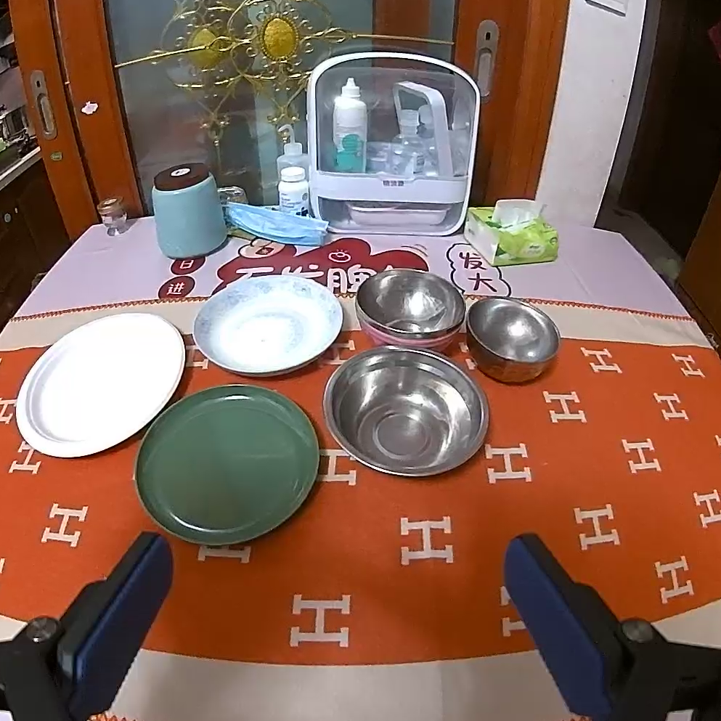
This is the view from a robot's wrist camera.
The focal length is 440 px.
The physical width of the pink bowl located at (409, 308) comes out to 12 cm.
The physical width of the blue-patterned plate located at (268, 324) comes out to 18 cm.
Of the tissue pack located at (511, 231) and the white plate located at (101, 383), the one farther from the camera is the tissue pack.
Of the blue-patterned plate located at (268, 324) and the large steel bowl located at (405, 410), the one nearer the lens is the large steel bowl.
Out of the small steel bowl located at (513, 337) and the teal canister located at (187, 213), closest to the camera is the small steel bowl.
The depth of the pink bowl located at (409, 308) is 50 cm.
